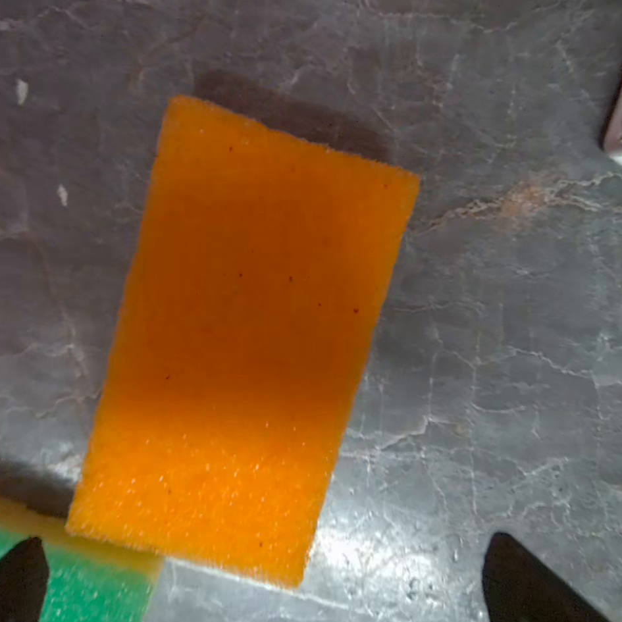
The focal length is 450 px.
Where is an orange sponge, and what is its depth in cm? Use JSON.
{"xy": [276, 218], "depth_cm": 11.8}
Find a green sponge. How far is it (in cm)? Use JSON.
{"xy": [104, 578], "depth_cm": 12.8}
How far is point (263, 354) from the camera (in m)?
0.122
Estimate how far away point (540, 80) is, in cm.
13.8
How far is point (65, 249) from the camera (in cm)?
13.5
